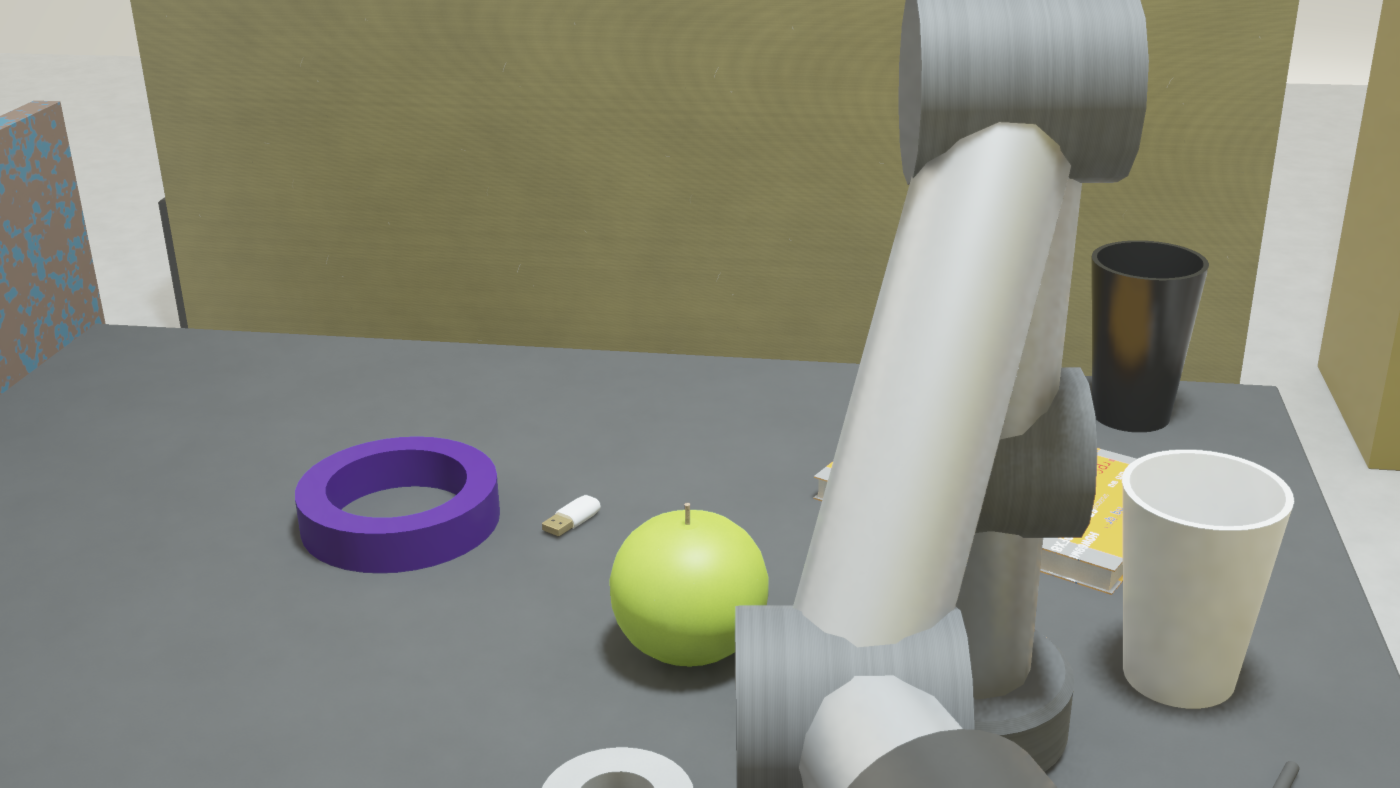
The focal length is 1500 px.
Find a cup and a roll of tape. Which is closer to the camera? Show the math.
Cup: at (1141, 329), depth ≈ 87.0 cm
Roll of tape: at (400, 534), depth ≈ 76.7 cm
Depths: 76.7 < 87.0
Closer to the camera: roll of tape
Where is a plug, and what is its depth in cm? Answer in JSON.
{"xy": [571, 515], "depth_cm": 80.9}
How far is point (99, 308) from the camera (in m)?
1.089
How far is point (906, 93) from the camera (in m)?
0.534
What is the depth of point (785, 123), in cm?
110.2
